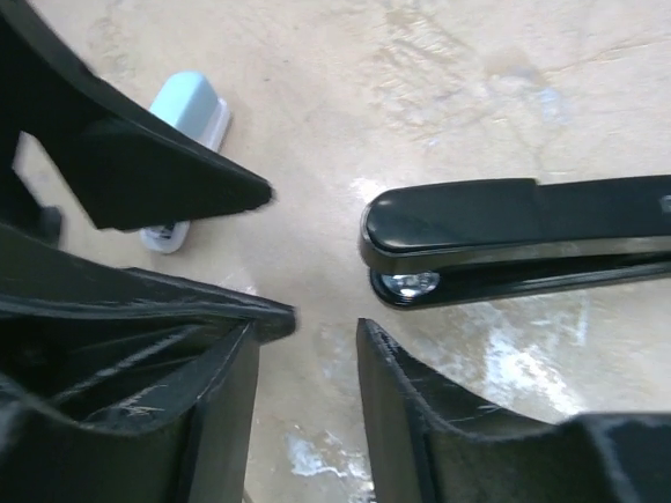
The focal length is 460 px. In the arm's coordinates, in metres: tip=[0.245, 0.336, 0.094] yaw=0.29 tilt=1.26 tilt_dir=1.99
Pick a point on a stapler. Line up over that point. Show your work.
Stapler: pixel (451, 243)
Going straight down, the gripper lands at: (366, 365)
Gap right in the picture ≈ 0.047 m
Gap up in the picture ≈ 0.029 m
Picture right, in the arm's axes = (cos(yaw), sin(yaw)) = (cos(0.29), sin(0.29)) = (0.958, 0.286)
Picture up, in the arm's axes = (-sin(yaw), cos(yaw)) = (-0.286, 0.958)
Move = gap right * picture right + gap up * picture up = 0.047 * (0.958, 0.286) + 0.029 * (-0.286, 0.958) = (0.037, 0.041) m
Target = tip + move = (0.245, 0.336) + (0.037, 0.041) = (0.282, 0.377) m
Distance to move = sqrt(0.037^2 + 0.041^2) = 0.055 m
Already lined up (within 0.02 m)? 0.055 >= 0.02, so no
